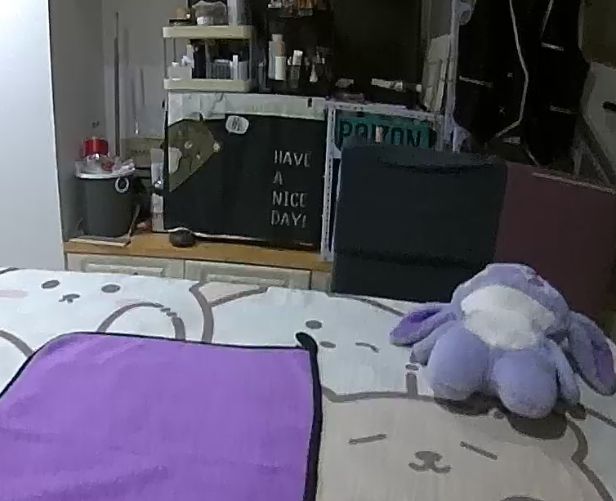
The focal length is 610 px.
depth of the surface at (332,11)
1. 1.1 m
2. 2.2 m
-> 2. 2.2 m
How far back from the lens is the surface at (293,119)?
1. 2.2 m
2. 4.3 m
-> 1. 2.2 m
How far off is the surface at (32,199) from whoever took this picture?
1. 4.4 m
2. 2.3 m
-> 2. 2.3 m
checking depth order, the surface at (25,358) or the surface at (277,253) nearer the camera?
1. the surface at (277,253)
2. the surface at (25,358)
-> 2. the surface at (25,358)
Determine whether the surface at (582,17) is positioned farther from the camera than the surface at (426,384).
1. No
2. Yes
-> 2. Yes
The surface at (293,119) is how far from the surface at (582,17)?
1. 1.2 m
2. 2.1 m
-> 1. 1.2 m
